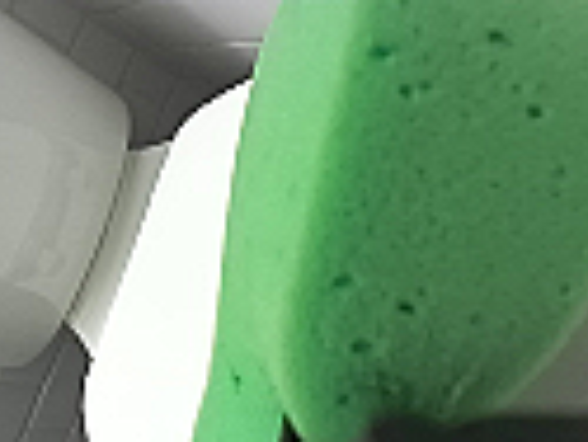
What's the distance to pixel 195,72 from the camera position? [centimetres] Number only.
58.1
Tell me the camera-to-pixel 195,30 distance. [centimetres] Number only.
49.0
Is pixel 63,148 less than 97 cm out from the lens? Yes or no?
Yes.
